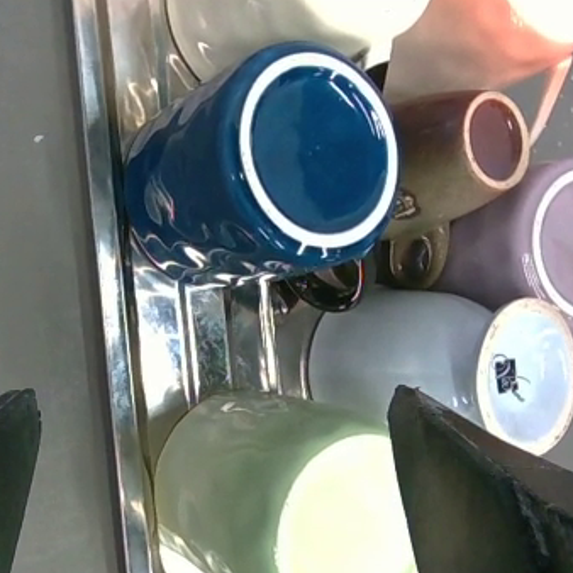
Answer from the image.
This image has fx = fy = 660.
### An arrow in the image starts at the lilac mug at (565, 239) and ends at the dimpled navy mug at (263, 175). Ignoring vertical movement, which way does it point, left or right?
a: left
b: right
a

### After turning the image 90 degrees counterclockwise, is the lilac mug at (565, 239) below or above the dimpled navy mug at (263, 175)?
a: above
b: below
a

